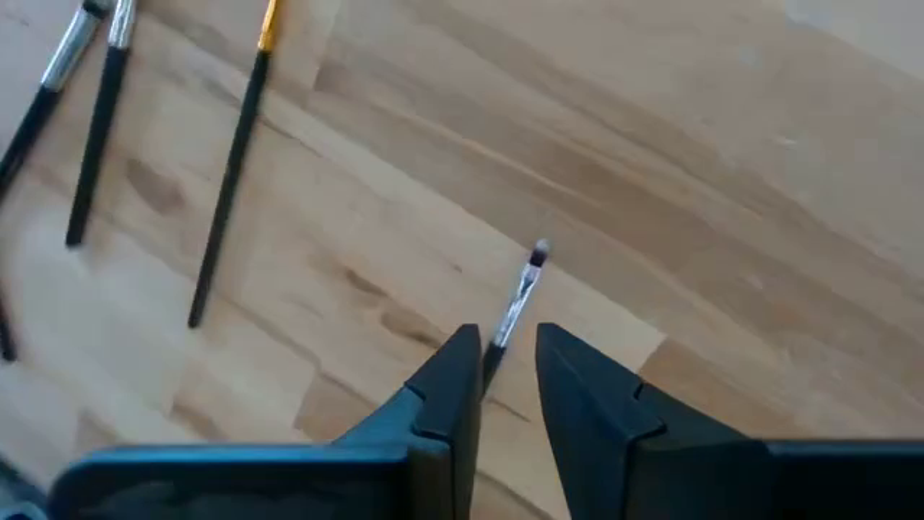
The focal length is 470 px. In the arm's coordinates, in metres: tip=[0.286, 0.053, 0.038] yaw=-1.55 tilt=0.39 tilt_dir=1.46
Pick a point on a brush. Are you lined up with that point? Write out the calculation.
Brush: at (516, 306)
Going straight down, the gripper lands at: (558, 277)
Gap right in the picture: about -0.014 m
Gap up in the picture: about -0.012 m
Picture right, in the arm's axes = (cos(yaw), sin(yaw)) = (cos(-1.55), sin(-1.55)) = (0.021, -1.000)
Picture up, in the arm's axes = (-sin(yaw), cos(yaw)) = (1.000, 0.021)
Move = gap right * picture right + gap up * picture up = -0.014 * (0.021, -1.000) + (-0.012) * (1.000, 0.021) = (-0.012, 0.014) m
Target = tip + move = (0.286, 0.053) + (-0.012, 0.014) = (0.274, 0.067) m
Distance to move = sqrt((-0.012)^2 + 0.014^2) = 0.018 m
Lined up (within 0.02 m)? 0.018 < 0.02, so yes
